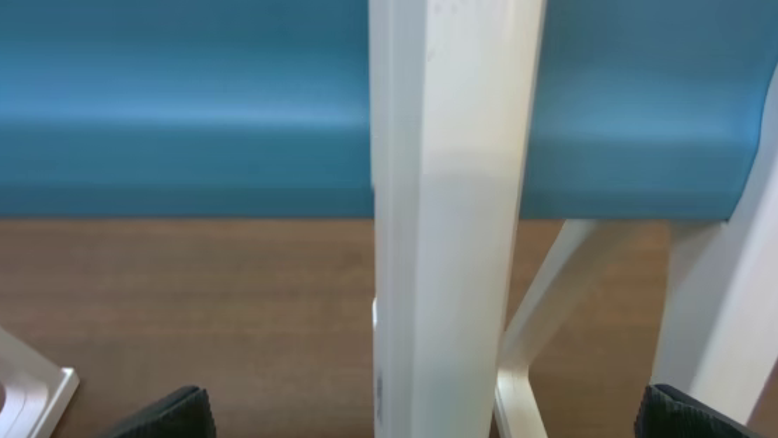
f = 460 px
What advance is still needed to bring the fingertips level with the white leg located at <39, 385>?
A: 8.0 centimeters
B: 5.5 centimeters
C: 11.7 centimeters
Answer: C: 11.7 centimeters
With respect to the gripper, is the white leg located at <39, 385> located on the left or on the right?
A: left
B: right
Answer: A: left
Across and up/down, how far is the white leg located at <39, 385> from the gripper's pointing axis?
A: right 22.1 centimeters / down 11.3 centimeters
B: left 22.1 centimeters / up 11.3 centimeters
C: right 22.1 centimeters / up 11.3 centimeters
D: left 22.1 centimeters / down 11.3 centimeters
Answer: D: left 22.1 centimeters / down 11.3 centimeters
